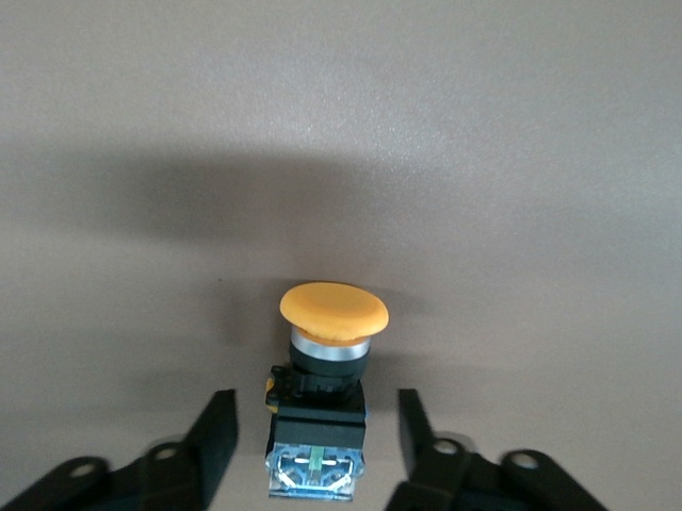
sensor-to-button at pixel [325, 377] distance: 0.146 metres.
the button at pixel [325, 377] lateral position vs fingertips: Right 0.004 metres.
